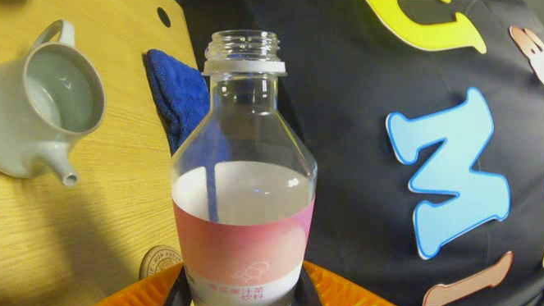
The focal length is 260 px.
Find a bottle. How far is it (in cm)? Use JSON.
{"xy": [244, 163], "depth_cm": 8.9}
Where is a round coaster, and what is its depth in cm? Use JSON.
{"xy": [163, 255], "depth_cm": 24.5}
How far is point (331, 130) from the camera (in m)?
0.50
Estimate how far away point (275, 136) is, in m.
0.10
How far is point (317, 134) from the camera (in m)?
0.51
